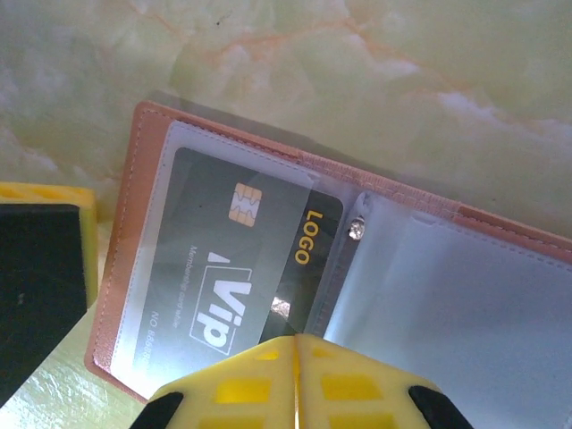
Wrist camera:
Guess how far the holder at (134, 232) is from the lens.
Around 12.1 cm.
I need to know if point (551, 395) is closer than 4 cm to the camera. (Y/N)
N.
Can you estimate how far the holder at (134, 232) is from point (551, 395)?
Around 13.1 cm.
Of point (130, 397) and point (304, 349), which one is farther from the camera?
Point (130, 397).
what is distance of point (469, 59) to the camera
Around 8.7 cm.
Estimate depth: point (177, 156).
Around 11.1 cm.
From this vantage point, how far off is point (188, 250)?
Around 11.2 cm.
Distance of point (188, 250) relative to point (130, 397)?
Around 7.2 cm.
